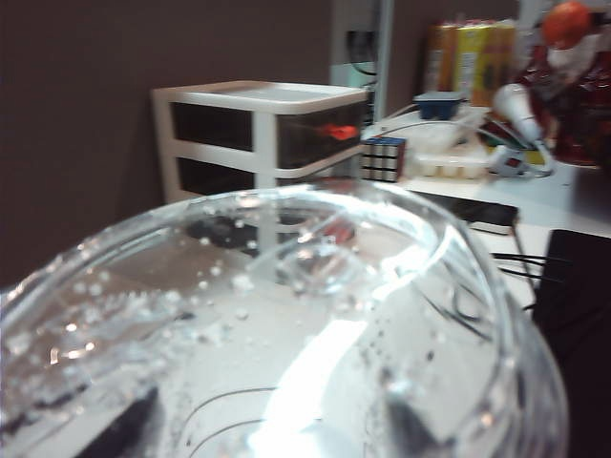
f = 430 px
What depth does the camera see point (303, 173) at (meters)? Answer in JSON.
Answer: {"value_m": 0.354}
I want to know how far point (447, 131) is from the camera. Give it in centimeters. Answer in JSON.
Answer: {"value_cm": 68.0}
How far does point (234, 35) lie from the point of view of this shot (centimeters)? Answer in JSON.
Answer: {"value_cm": 46.4}
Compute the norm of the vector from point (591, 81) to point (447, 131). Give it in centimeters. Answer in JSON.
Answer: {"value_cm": 28.3}
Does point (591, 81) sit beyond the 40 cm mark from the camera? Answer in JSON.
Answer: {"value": true}
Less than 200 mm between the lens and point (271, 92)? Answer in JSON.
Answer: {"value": false}
